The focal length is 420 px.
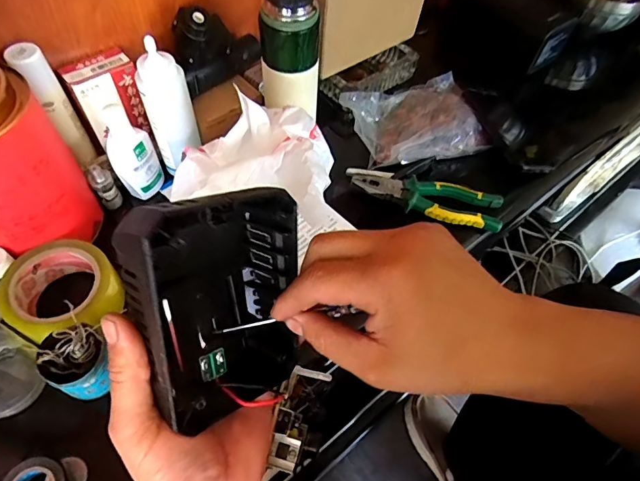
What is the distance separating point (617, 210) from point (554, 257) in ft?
0.714

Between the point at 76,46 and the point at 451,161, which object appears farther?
the point at 451,161

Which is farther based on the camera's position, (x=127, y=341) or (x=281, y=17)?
(x=281, y=17)

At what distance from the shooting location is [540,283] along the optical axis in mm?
894

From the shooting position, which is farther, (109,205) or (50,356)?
(109,205)

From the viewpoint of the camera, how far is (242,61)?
57.3cm

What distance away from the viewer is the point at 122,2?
49.3 centimetres

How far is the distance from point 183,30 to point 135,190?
0.190m

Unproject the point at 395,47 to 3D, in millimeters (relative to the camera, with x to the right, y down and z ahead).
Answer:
(116, -290, 670)

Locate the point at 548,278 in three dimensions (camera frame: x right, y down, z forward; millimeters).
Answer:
(492, 85, 901)

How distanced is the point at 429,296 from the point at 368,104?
1.457 feet

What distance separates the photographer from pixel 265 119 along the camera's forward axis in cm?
44.8

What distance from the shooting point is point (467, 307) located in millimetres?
204

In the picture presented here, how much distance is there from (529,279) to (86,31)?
33.96 inches

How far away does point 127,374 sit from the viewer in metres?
0.215

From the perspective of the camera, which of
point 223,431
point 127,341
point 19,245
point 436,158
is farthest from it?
point 436,158

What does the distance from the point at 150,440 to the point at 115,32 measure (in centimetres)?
46.8

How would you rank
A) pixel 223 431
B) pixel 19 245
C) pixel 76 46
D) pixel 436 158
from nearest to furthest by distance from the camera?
pixel 223 431, pixel 19 245, pixel 76 46, pixel 436 158

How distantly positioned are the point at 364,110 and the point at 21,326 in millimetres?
466

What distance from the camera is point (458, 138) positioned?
0.577m

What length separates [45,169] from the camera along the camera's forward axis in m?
0.415

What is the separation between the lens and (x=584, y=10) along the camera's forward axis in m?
0.702

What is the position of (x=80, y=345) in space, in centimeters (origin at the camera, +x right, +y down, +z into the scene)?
(-21.7, 9.6, 38.0)
